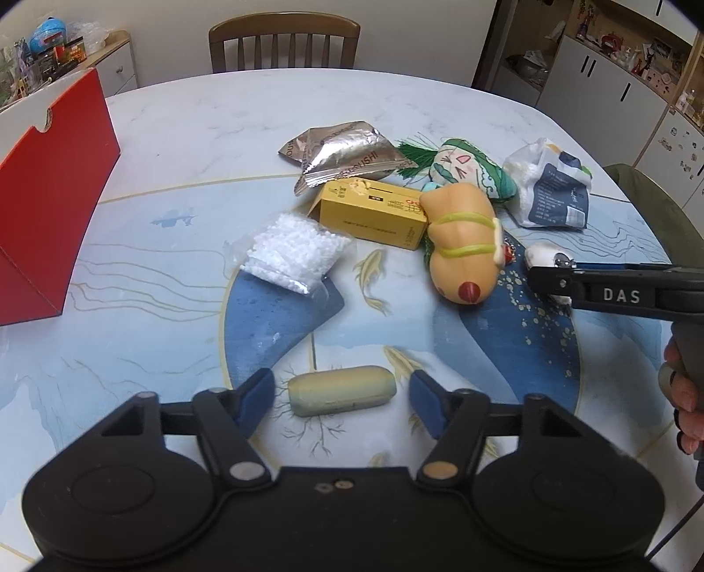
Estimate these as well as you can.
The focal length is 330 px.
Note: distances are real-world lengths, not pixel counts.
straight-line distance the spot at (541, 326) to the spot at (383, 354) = 122 mm
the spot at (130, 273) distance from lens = 191 mm
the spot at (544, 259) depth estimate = 208 mm
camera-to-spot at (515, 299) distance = 215 mm
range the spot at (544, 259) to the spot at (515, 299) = 37 mm
